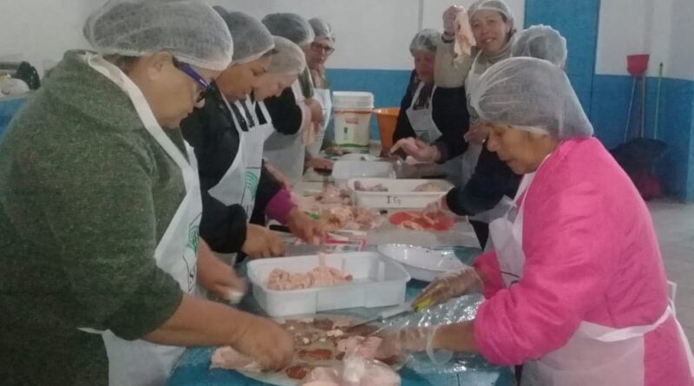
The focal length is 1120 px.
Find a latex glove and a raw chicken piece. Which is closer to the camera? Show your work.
Latex glove: at (448, 288), depth ≈ 305.1 cm
Raw chicken piece: at (233, 361), depth ≈ 264.2 cm
Comparison: 264.2 < 305.1
Answer: raw chicken piece
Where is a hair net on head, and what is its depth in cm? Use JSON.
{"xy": [531, 98], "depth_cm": 267.7}
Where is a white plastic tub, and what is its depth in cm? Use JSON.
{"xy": [350, 294], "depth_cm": 296.0}
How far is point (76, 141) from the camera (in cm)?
232.3
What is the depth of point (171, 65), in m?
2.507
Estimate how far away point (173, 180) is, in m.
2.565
